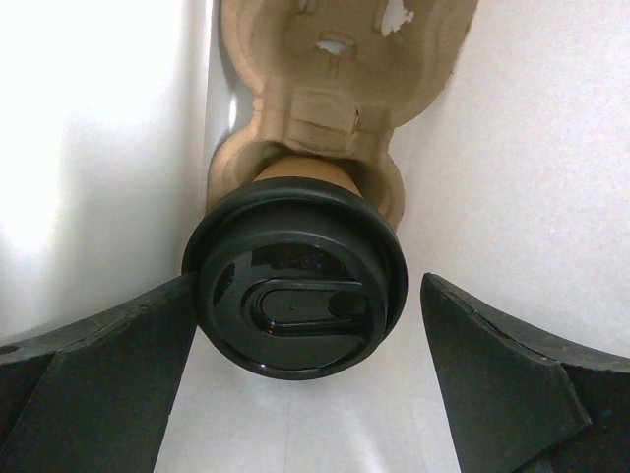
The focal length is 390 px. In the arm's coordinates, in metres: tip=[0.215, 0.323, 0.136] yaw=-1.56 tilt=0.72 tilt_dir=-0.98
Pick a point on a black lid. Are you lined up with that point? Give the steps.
Black lid: pixel (298, 261)
Where the gripper would land if it went straight down: (291, 267)
Error right in the image ≈ 0.004 m
Error up in the image ≈ 0.001 m
Image right, in the arm's axes = (cos(yaw), sin(yaw)) = (cos(-1.56), sin(-1.56)) = (0.011, -1.000)
Image up, in the arm's axes = (-sin(yaw), cos(yaw)) = (1.000, 0.011)
Move = error right × image right + error up × image up = 0.004 × (0.011, -1.000) + 0.001 × (1.000, 0.011) = (0.001, -0.004) m
Goal = tip + move = (0.215, 0.323) + (0.001, -0.004) = (0.216, 0.319) m
Distance to move = √(0.001² + (-0.004)²) = 0.004 m
Lined up (within 0.02 m)? 0.004 < 0.02, so yes
